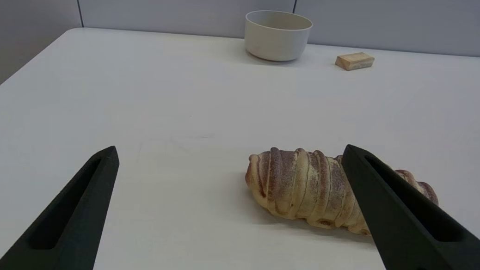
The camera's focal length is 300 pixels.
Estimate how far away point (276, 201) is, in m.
0.235
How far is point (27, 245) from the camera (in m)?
0.073
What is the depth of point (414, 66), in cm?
53.7
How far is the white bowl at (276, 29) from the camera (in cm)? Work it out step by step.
Physical size ≈ 10.1 cm
Edges: (244, 33), (307, 38)
Size in pixels = √((307 - 244)² + (38 - 33)²) = 63 px
Depth = focal length × physical size / size in pixels = 300 × 10.1 / 63 = 48.1 cm
